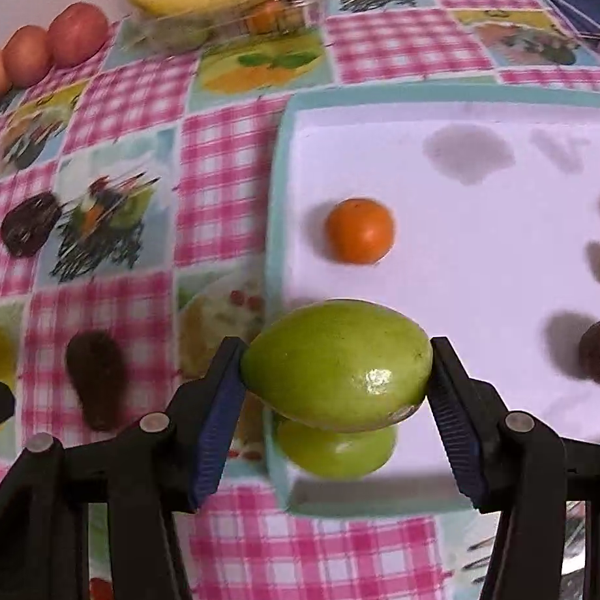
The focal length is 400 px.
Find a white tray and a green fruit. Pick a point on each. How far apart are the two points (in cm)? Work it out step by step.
White tray: pixel (495, 261), depth ≈ 20.5 cm
Green fruit: pixel (342, 364), depth ≈ 9.3 cm
Difference in the image plane ≈ 8.8 cm
Depth difference = 20.5 - 9.3 = 11.2 cm
Straight-line distance = √(difference in the image plane² + depth difference²) = √(8.8² + 11.2²) = 14.2 cm
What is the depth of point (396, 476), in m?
0.162
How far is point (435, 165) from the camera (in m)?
0.236
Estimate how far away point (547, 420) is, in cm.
16.4
